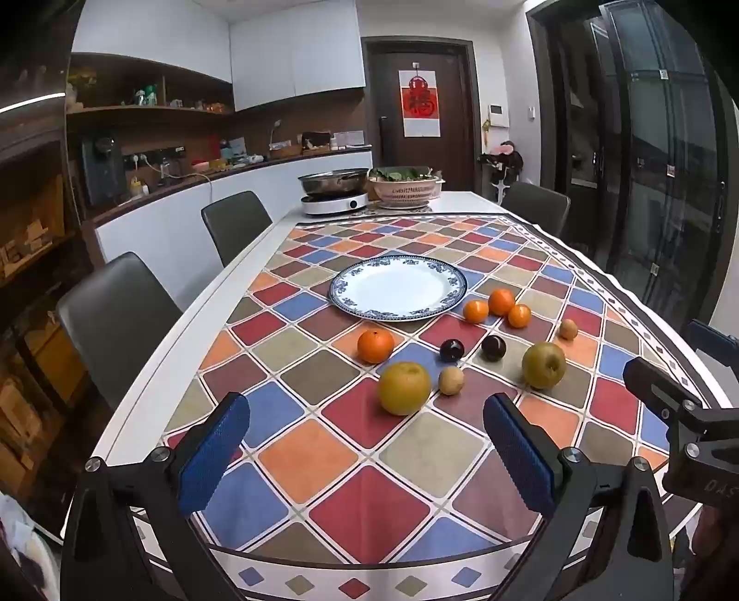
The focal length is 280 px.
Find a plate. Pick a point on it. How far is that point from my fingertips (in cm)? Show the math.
Where the fingertips would meet: at (366, 388), depth ≈ 13.1 cm
Plate: at (396, 289), depth ≈ 44.5 cm
Forward = object depth - fingertip depth = 44.5 - 13.1 = 31.4 cm
Right of the fingertips ≈ 4.8 cm
Down from the fingertips ≈ -7.4 cm
Distance = √(forward² + right² + down²) = √(31.4² + 4.8² + (-7.4)²) = 32.6 cm
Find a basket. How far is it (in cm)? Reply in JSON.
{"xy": [406, 191], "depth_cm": 86.7}
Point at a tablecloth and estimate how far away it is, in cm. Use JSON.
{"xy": [323, 456], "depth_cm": 22.0}
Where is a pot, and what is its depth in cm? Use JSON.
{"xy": [333, 181], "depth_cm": 87.0}
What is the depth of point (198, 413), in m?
0.26
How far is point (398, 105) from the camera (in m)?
1.98
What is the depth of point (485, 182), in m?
2.13
